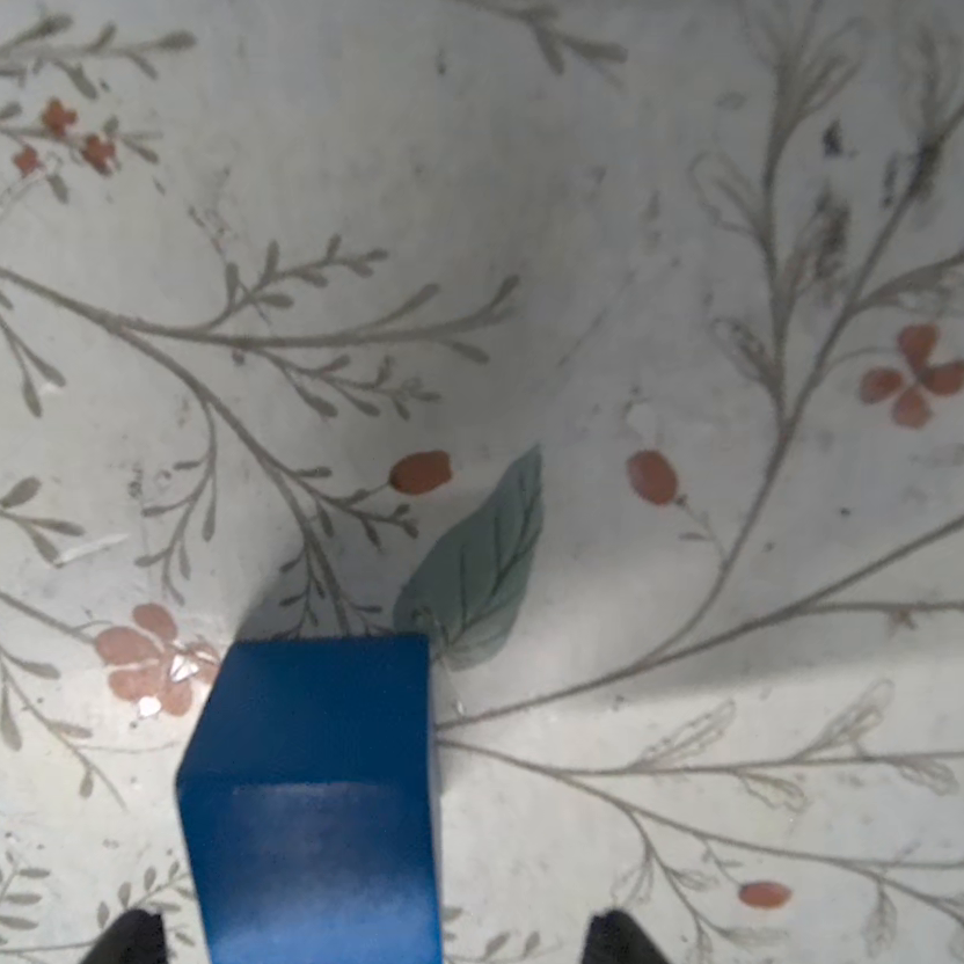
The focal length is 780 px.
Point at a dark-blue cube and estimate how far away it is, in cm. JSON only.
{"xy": [304, 779], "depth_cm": 9.0}
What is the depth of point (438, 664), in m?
0.12
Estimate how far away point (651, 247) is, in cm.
9.4
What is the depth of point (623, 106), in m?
0.09
